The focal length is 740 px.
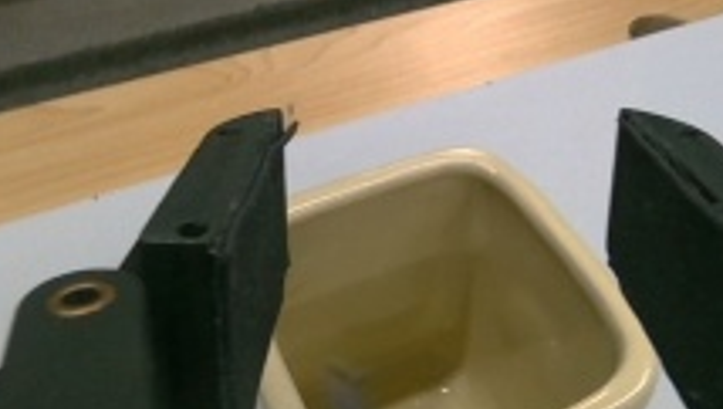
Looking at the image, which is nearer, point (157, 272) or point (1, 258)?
point (157, 272)

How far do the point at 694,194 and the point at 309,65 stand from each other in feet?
1.152

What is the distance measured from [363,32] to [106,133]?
16.1 centimetres

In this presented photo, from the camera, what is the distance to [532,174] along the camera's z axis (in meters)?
0.340

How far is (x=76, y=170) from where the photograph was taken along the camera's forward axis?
358 mm

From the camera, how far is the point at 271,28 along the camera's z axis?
1408 mm

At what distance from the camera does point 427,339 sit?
0.808ft

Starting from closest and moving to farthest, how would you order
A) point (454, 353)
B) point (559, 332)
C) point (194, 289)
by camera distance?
point (194, 289) → point (559, 332) → point (454, 353)

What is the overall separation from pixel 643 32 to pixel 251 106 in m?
0.248

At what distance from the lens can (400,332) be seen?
0.783 ft

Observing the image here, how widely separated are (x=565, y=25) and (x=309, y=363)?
1.011 feet

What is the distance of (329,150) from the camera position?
347mm

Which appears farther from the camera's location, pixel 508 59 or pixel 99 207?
pixel 508 59

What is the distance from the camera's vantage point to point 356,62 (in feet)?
1.375

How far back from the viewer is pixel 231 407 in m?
0.077

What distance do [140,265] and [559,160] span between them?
0.298 m

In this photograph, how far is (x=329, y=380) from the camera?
0.241 metres

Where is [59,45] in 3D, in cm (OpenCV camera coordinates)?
(-56.6, -29.8, 135.7)

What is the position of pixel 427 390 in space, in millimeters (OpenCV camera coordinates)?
(23, 64, 264)

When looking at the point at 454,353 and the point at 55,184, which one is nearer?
the point at 454,353

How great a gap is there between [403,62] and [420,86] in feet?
0.073

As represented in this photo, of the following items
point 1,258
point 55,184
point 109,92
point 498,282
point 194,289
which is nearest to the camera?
point 194,289

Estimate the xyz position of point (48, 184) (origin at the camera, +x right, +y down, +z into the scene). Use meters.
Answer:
(-0.149, -0.010, 0.353)
